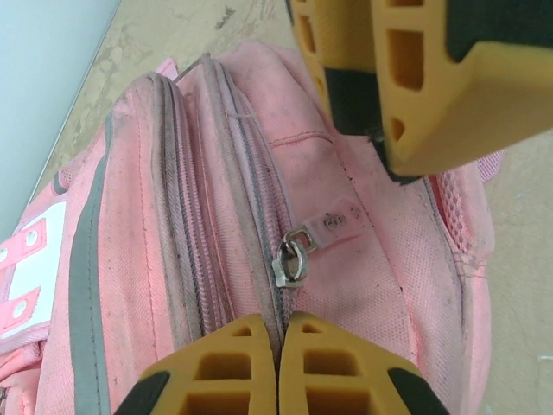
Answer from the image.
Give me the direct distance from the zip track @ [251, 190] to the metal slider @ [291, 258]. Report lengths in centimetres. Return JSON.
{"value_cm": 2.6}
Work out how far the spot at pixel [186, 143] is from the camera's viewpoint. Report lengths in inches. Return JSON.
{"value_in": 4.9}
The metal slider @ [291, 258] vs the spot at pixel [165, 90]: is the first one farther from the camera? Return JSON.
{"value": false}
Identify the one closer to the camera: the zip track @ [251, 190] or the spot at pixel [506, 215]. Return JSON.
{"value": "zip track @ [251, 190]"}
